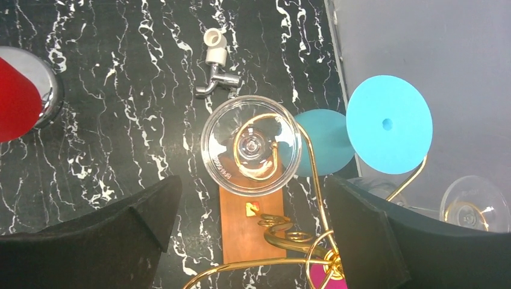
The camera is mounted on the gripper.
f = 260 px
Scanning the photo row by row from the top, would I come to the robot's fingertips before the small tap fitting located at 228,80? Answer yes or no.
No.

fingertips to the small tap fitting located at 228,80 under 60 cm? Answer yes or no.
Yes.

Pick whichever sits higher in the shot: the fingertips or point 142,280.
The fingertips.

